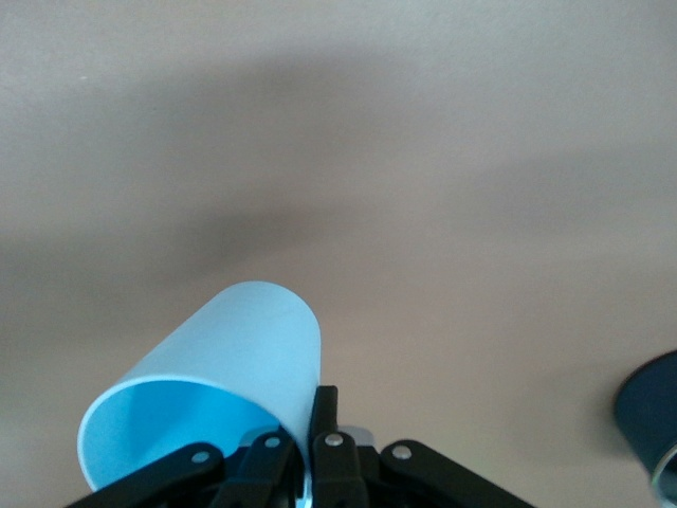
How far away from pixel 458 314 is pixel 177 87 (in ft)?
1.092

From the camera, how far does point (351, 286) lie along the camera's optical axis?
1.342ft

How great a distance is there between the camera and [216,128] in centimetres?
34.2

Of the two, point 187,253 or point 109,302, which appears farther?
point 109,302

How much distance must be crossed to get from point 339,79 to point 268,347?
0.811 feet

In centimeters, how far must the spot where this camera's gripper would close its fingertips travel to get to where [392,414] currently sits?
36.3

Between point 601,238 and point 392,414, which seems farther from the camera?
point 392,414

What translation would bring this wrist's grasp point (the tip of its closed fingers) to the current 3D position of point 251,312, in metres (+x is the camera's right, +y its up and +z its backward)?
(-0.024, 0.038, 0.007)

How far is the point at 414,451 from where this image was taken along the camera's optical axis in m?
0.108

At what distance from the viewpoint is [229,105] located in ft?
1.092

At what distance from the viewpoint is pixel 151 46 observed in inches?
12.38

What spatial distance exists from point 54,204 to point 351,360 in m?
0.335

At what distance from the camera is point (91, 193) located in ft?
1.233

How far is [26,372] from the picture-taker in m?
0.490

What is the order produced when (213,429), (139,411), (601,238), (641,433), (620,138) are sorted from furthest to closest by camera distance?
(641,433), (601,238), (620,138), (213,429), (139,411)

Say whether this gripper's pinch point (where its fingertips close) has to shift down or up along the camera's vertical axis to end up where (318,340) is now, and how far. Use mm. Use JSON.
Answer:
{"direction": "up", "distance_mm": 21}

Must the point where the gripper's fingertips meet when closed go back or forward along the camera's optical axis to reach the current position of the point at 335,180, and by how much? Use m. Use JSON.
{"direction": "forward", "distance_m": 0.195}

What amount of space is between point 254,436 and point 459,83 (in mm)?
285

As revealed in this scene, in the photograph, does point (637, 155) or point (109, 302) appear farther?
point (109, 302)

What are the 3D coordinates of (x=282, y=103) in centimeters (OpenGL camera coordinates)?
(-4.7, 12.3, -33.0)

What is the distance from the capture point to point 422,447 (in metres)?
0.112

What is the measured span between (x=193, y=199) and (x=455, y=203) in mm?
237

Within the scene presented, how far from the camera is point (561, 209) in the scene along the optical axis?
0.360m

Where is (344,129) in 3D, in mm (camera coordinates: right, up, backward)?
(3, 104, -338)

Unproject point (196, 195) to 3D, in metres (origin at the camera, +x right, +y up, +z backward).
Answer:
(-0.132, 0.055, -0.372)

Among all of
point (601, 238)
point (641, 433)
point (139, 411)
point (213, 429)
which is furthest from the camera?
point (641, 433)

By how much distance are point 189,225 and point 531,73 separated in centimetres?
31.9
